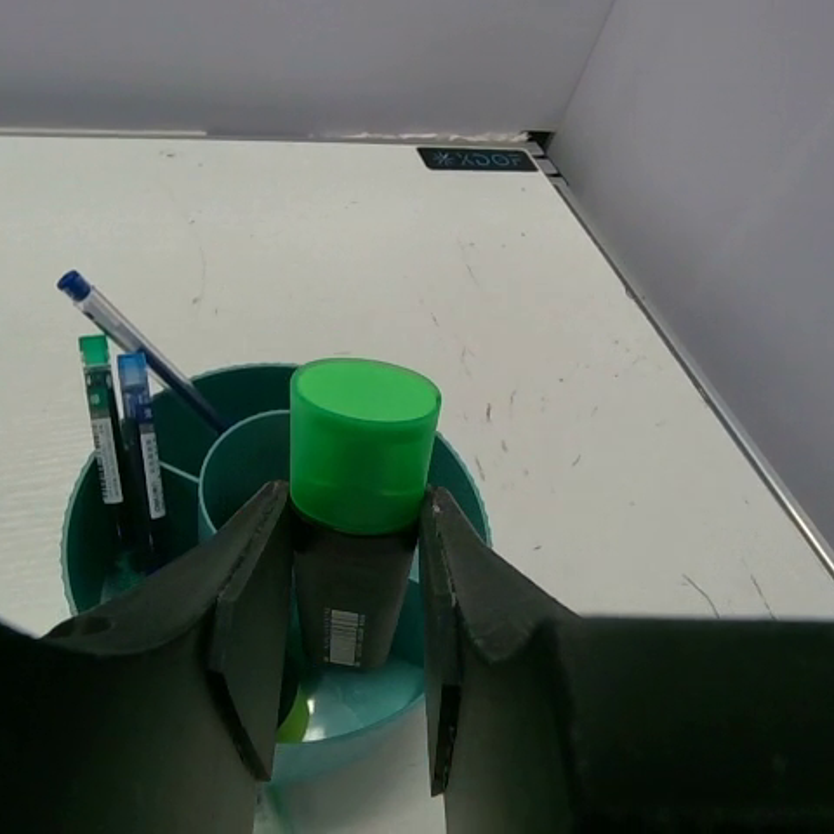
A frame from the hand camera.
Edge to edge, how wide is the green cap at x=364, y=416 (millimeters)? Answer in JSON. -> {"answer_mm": 26}
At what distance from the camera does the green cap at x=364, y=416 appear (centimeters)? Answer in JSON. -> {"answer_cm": 11.5}
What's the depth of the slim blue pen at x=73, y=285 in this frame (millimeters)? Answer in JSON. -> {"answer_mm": 220}
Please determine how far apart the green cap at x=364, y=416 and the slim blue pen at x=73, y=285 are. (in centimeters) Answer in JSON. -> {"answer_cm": 14.9}
